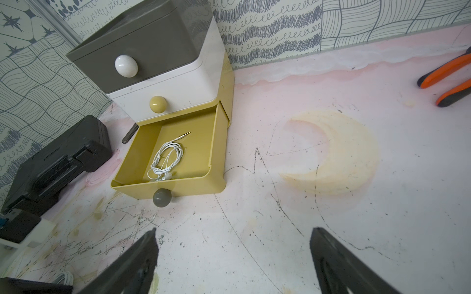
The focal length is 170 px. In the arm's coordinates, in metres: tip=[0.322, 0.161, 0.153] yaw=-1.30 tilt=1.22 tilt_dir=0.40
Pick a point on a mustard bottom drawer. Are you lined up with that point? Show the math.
Mustard bottom drawer: at (203, 127)
Going straight down, the gripper lands at: (272, 271)
Error right in the picture ≈ -0.115 m
Error up in the picture ≈ 0.253 m
Picture right, in the arm's axes = (cos(yaw), sin(yaw)) = (cos(-1.30), sin(-1.30)) = (0.267, -0.964)
Picture up, in the arm's axes = (-sin(yaw), cos(yaw)) = (0.964, 0.267)
Move = error right × picture right + error up × picture up = -0.115 × (0.267, -0.964) + 0.253 × (0.964, 0.267) = (0.213, 0.178) m
Goal = tip + move = (0.322, 0.161) + (0.213, 0.178) = (0.535, 0.339) m
Length of the move = √(0.213² + 0.178²) = 0.278 m
Lined up (within 0.02 m)? 0.278 ≥ 0.02, so no
